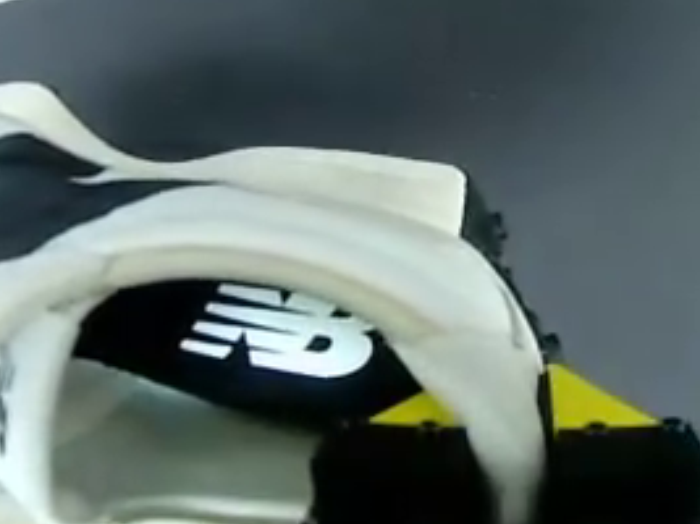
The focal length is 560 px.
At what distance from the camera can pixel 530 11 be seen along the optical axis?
31.9 centimetres

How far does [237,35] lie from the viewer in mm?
372

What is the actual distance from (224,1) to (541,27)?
9.07 inches

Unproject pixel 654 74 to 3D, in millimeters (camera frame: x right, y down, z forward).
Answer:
(197, -122, 308)

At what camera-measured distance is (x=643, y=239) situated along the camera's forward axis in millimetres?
337

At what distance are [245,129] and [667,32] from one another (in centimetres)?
30.3

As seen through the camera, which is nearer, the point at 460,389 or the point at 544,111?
the point at 460,389

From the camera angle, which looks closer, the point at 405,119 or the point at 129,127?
the point at 405,119

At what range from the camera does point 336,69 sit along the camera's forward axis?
14.17 inches

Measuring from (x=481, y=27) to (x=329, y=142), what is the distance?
0.129 meters

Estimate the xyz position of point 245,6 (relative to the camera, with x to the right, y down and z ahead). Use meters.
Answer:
(-0.085, -0.177, 0.366)

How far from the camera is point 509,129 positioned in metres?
0.341

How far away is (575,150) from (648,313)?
130 mm

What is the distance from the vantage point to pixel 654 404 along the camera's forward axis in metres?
0.365

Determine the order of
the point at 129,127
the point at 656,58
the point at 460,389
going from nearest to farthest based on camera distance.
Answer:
the point at 460,389
the point at 656,58
the point at 129,127

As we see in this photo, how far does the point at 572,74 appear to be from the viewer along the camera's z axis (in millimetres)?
322

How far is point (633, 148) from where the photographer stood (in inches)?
12.76

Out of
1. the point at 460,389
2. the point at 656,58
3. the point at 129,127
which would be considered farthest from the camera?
the point at 129,127

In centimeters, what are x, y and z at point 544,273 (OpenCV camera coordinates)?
(13.1, 1.0, 36.0)

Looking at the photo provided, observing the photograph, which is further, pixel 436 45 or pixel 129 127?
pixel 129 127

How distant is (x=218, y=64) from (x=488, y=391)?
0.357 meters

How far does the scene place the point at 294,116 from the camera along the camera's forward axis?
14.78 inches

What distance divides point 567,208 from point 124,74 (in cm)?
35.5
